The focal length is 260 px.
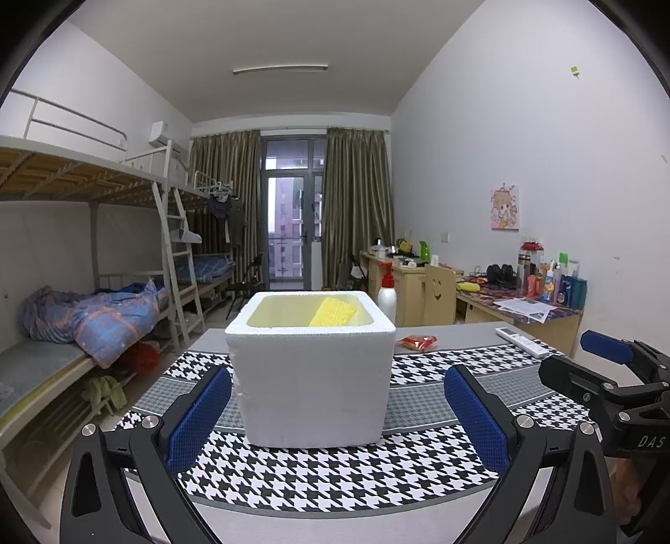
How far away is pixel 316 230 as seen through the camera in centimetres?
400.0

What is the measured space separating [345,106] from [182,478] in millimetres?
4443

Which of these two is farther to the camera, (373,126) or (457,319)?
(373,126)

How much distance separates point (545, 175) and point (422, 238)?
186.6 cm

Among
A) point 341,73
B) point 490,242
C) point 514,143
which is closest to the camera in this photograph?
point 514,143

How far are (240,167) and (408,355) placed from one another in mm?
3987

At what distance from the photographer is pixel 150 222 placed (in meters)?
2.624

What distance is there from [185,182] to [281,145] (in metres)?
1.714

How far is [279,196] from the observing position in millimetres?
3872

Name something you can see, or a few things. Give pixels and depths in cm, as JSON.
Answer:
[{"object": "white square foam box", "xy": [312, 377], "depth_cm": 24.7}, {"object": "yellow ribbed sponge", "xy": [333, 313], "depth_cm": 36.1}]

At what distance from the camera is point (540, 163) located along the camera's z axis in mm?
1003

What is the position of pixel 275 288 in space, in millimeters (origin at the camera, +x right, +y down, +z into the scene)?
(-1025, -50, 4158)

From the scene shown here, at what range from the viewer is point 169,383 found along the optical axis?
372mm

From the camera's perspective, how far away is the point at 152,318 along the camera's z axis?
4.174 feet

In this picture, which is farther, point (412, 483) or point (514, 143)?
point (514, 143)

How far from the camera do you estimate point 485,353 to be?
518 mm

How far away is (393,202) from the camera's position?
3.835 m

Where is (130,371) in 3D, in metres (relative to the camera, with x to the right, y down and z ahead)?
(-1.458, 0.565, 1.319)
